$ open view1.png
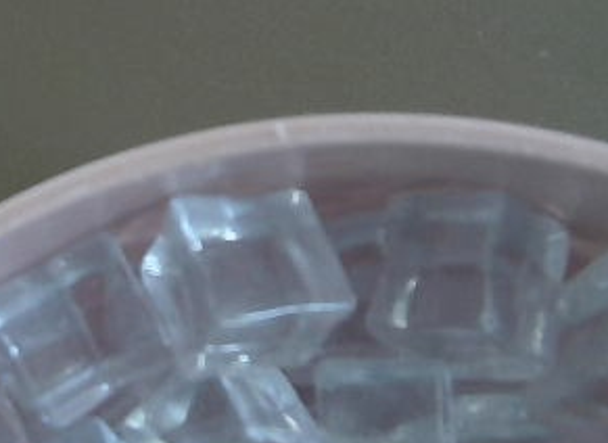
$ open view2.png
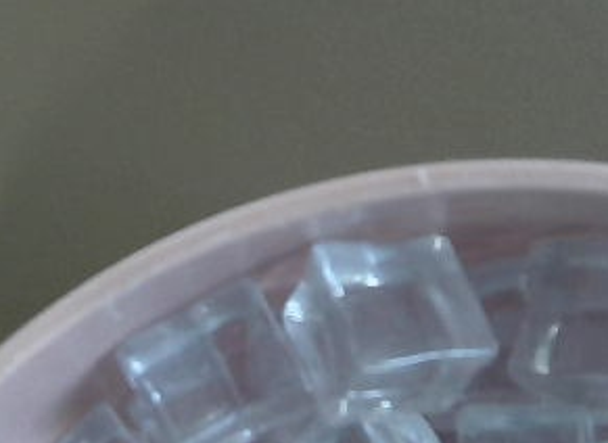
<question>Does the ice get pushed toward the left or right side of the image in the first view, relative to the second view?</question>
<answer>Left.</answer>
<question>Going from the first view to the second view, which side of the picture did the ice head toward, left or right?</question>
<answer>Right.</answer>
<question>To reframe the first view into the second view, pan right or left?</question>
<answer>Left.</answer>
